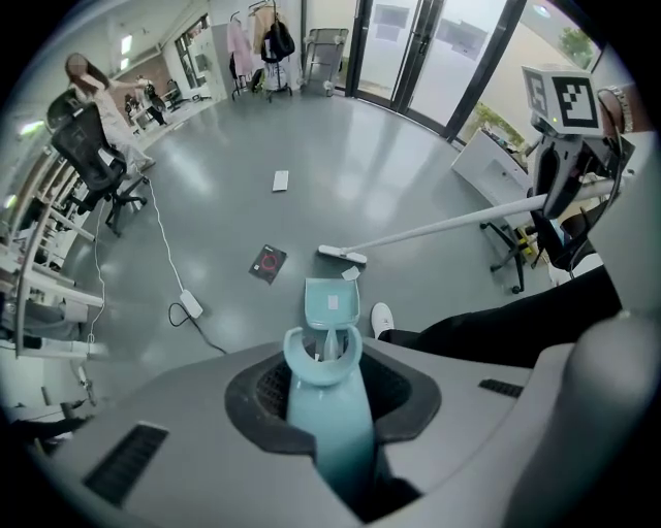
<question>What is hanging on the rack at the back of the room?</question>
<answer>Clothes and a black bag</answer>
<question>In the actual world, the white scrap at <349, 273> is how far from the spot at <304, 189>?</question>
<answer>approximately 63.2 cm</answer>
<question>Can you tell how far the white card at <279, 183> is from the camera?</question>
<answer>approximately 96.2 cm</answer>
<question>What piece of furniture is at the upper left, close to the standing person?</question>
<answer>A black office chair</answer>
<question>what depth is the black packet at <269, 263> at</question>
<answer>approximately 77.9 cm</answer>
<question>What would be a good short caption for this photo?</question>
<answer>Sweeping an office floor with robotic grippers</answer>
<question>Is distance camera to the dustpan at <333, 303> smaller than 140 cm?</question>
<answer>yes</answer>
